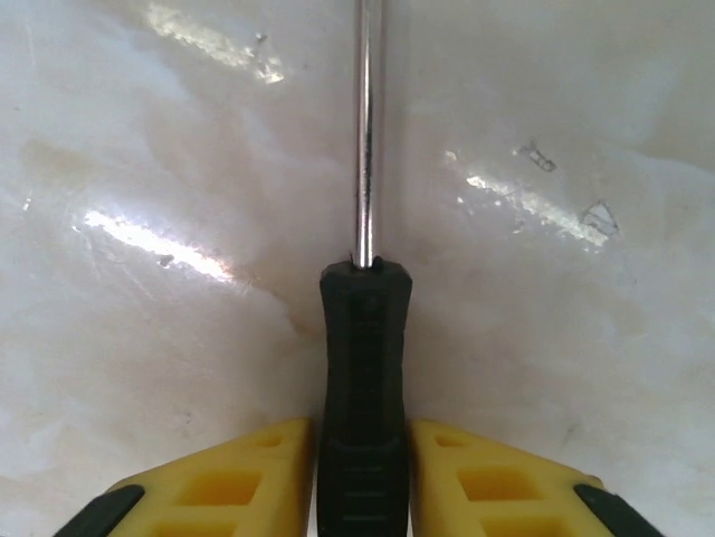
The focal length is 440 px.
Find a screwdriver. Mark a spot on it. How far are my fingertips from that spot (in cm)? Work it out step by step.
Where the fingertips would meet: at (360, 439), depth ≈ 9.3 cm
Screwdriver: at (363, 461), depth ≈ 7.9 cm
Forward = object depth - fingertip depth = 7.9 - 9.3 = -1.4 cm
Right of the fingertips ≈ 0.0 cm
Down from the fingertips ≈ -0.2 cm
Distance = sqrt(forward^2 + right^2 + down^2) = sqrt((-1.4)^2 + 0.0^2 + (-0.2)^2) = 1.4 cm
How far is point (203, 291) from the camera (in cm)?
8.5
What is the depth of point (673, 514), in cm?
10.0
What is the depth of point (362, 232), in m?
0.077
